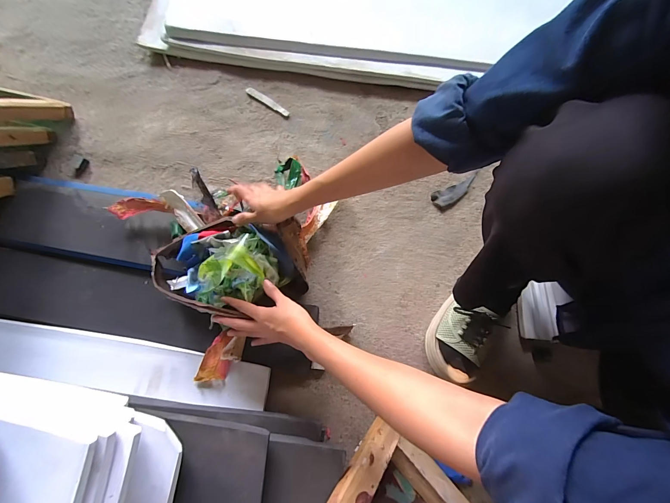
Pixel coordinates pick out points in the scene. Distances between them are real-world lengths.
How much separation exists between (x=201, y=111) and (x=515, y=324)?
2.583 ft

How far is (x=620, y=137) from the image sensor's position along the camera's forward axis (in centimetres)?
20.6

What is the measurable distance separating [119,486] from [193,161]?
55.5 cm

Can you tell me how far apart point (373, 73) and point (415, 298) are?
49.4 centimetres

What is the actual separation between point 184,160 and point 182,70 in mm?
218

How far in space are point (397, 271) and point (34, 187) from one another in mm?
745

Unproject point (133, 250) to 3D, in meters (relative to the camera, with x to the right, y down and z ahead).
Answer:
(-0.386, -0.002, 0.558)

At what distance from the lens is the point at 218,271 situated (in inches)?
16.72

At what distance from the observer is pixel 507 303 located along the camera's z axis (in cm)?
45.8

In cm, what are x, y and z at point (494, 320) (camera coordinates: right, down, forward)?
(25.3, 10.9, 46.3)

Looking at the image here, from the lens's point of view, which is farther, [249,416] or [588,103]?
[249,416]

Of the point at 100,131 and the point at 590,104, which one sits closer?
the point at 590,104

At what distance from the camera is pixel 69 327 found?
0.526 metres

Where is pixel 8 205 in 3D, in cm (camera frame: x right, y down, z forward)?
(-64.0, -9.1, 57.1)

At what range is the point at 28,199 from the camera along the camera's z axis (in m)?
0.576

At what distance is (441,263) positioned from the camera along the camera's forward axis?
22.71 inches

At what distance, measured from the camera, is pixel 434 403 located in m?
0.250

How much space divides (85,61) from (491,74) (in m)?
0.889

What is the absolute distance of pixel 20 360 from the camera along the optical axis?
50.0cm

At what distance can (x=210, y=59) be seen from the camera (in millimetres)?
665

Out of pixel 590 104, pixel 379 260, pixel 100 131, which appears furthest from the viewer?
pixel 100 131

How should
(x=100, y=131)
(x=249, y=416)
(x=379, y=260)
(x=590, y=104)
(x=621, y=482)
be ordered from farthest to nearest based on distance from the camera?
(x=100, y=131) > (x=379, y=260) > (x=249, y=416) > (x=590, y=104) > (x=621, y=482)

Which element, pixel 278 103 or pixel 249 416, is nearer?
pixel 249 416
